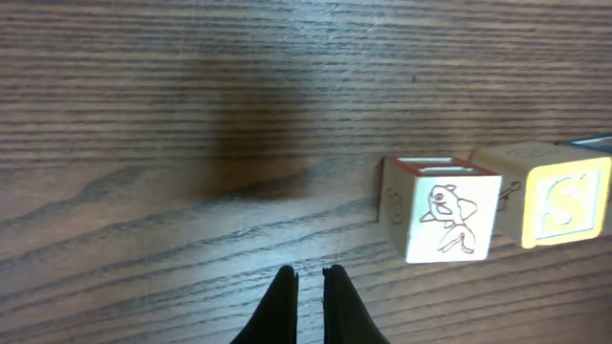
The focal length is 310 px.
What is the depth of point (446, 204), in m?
0.098
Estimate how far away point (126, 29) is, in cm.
10.2
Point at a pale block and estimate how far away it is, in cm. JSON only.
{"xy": [438, 194], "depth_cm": 9.7}
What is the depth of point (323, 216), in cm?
12.7
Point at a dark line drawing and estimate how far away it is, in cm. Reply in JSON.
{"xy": [451, 209], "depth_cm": 9.9}
